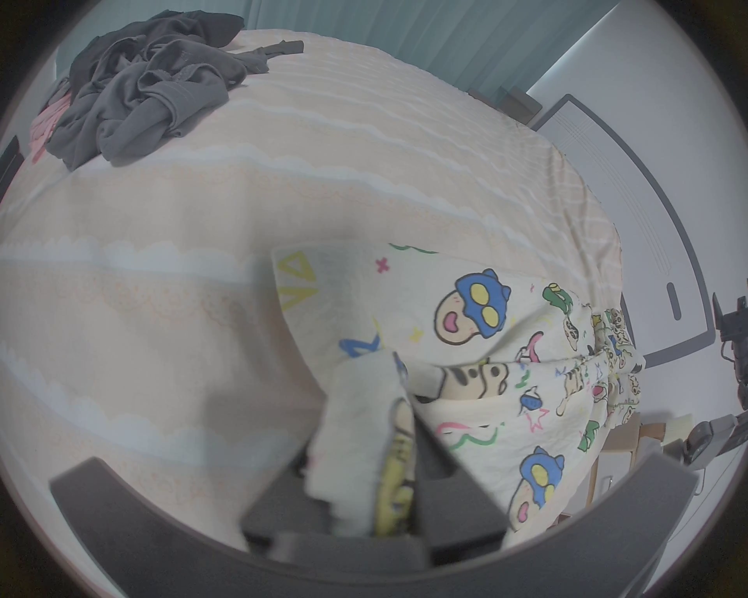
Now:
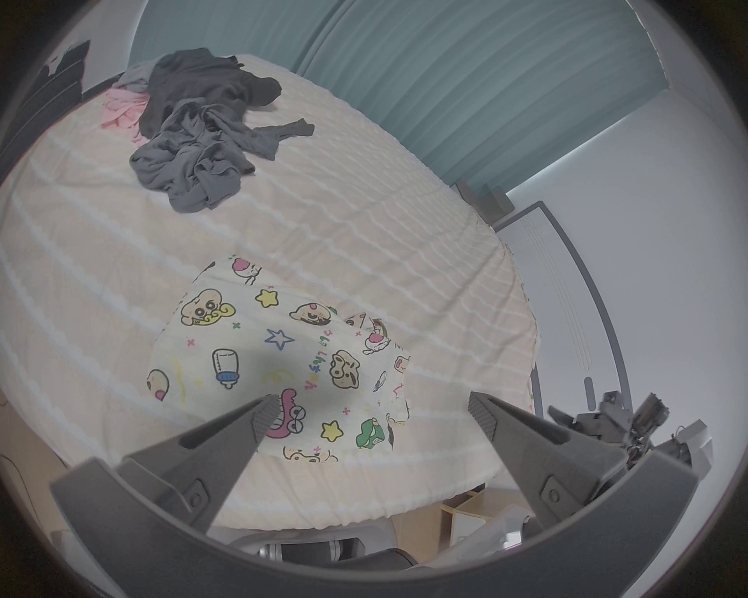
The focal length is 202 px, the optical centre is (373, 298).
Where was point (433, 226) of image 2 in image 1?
[488, 129]
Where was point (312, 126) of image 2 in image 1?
[301, 43]
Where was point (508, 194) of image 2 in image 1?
[530, 93]
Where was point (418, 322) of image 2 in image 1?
[551, 246]
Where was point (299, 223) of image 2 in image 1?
[354, 120]
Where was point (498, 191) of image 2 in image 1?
[517, 92]
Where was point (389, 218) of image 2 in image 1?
[450, 118]
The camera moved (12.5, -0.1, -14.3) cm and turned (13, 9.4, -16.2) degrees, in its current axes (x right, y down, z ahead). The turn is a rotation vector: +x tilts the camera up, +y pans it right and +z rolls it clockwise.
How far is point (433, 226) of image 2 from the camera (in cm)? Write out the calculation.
Match in image 1: (488, 129)
Lens distortion: too large to triangulate
Estimated depth ≈ 67.8 cm
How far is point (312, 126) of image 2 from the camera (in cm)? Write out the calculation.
Match in image 1: (301, 43)
Lens distortion: too large to triangulate
Estimated depth ≈ 45.0 cm
